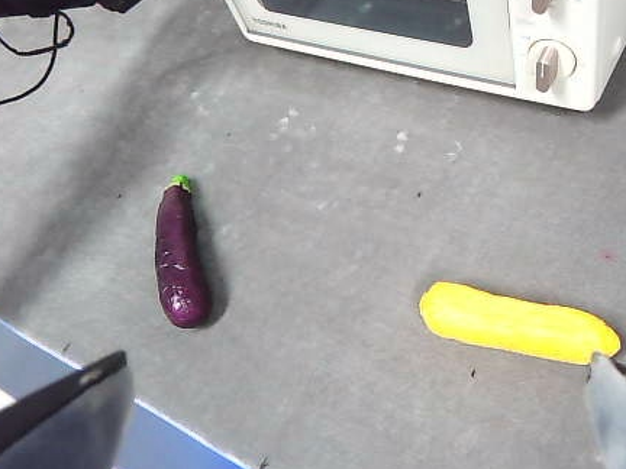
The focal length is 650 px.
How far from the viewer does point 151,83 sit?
0.733 m

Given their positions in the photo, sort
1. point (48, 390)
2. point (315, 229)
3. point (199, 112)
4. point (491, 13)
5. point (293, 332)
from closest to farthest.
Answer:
point (48, 390)
point (491, 13)
point (293, 332)
point (315, 229)
point (199, 112)

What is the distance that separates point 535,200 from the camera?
0.507 metres

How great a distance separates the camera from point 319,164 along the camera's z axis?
59.8cm

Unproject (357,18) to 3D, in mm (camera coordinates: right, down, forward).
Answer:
(38, -187, 566)

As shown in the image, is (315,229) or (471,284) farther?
(315,229)

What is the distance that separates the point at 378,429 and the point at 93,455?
0.362m

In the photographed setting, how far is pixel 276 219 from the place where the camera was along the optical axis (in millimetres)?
579

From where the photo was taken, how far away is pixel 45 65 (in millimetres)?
810

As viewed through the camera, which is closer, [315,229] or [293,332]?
[293,332]

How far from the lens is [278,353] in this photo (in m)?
0.508

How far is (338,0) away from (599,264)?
0.305 meters

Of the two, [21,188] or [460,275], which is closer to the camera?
[460,275]

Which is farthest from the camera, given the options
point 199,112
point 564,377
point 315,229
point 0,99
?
point 0,99

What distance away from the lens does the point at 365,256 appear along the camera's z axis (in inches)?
20.86

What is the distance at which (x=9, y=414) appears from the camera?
0.102 meters

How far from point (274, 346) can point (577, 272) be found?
236 mm

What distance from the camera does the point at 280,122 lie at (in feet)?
2.105

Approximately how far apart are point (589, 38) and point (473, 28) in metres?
0.090

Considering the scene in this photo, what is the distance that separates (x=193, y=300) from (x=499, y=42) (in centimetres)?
31.0

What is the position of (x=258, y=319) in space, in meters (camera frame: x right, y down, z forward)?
(-0.044, 0.069, 0.531)

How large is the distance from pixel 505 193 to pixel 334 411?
0.220 meters

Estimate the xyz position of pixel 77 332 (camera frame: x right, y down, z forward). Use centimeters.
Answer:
(-20.2, 8.4, 58.1)
